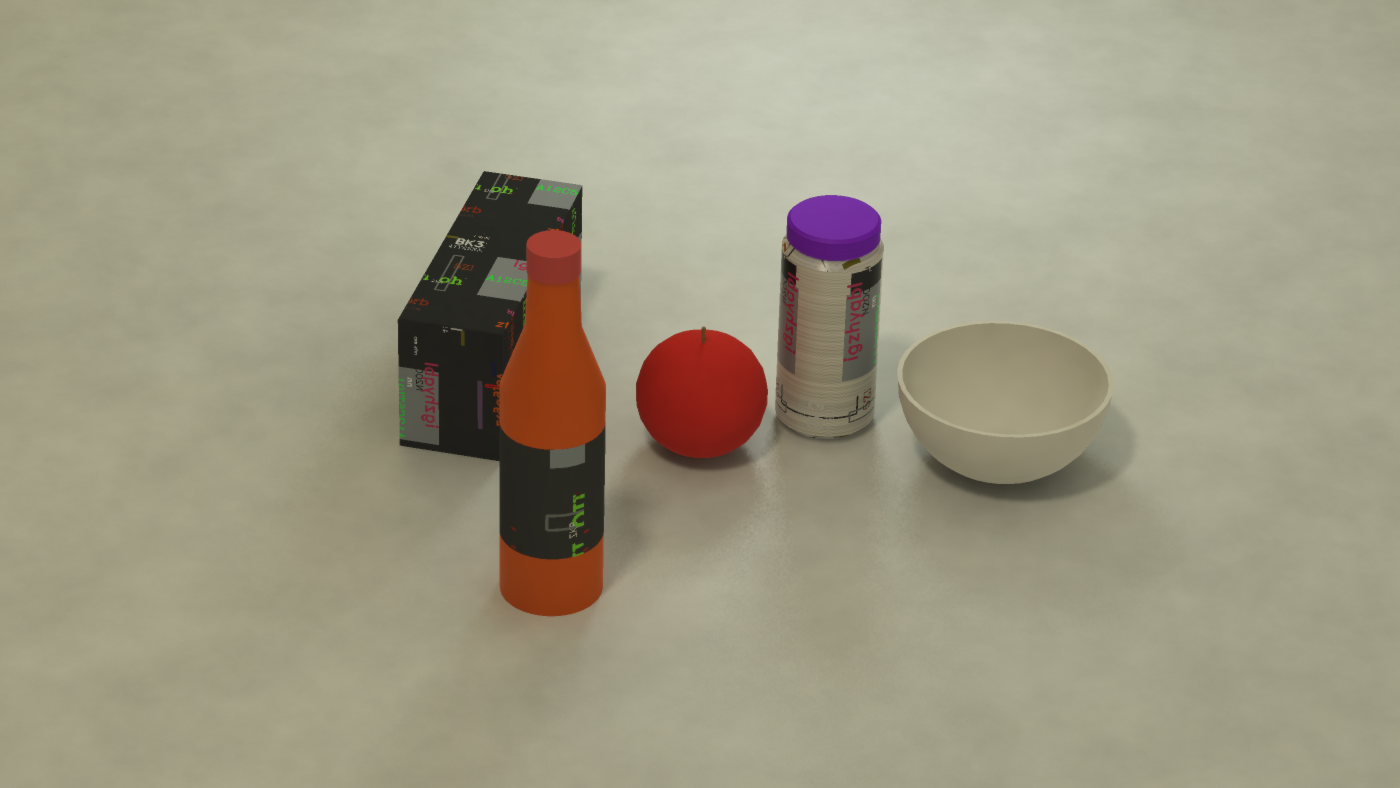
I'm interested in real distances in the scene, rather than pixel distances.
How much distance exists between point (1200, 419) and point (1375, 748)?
13.24 inches

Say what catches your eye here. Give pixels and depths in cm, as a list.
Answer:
- jar (829, 317): 249.6 cm
- box (474, 313): 248.9 cm

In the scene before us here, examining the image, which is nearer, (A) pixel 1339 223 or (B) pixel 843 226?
(B) pixel 843 226

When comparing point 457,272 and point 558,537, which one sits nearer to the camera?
point 558,537

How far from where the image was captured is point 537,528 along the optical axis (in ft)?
7.728

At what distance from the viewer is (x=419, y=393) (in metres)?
2.507

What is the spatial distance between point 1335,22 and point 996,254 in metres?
0.433

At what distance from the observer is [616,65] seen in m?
2.947

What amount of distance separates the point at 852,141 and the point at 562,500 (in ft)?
1.961

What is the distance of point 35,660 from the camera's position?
2340mm

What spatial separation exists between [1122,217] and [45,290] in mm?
715

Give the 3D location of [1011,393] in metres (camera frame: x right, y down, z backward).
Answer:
(0.192, 0.000, -2.568)

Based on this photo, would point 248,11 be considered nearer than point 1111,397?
No

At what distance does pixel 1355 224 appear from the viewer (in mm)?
2786

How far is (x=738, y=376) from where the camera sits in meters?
2.491

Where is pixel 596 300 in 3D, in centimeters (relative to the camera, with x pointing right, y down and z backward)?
(-6.7, -6.0, -268.0)

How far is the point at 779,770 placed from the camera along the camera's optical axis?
7.458ft

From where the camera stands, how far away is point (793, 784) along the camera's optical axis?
226.3 cm
